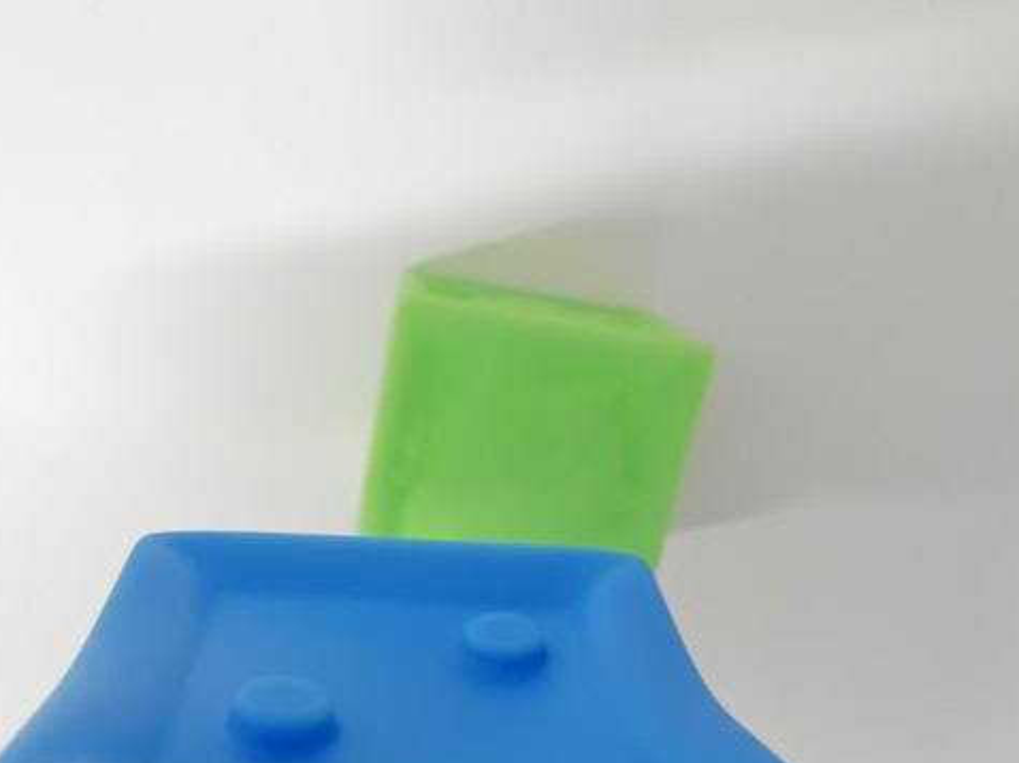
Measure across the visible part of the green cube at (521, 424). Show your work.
Actual size ≈ 5.2 cm
Opposite edges: (382, 399), (684, 455)
Size in pixels = √((684 − 382)² + (455 − 399)²) = 307 px
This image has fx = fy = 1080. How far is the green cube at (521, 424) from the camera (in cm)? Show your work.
Depth = focal length × actual size / size in pixels = 1080 × 5.2 / 307 = 18.3 cm
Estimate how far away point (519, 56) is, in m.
0.215
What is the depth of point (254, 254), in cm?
22.6
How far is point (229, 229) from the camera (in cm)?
22.5
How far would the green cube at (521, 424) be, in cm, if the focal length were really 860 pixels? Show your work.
Depth = focal length × actual size / size in pixels = 860 × 5.2 / 307 = 14.6 cm
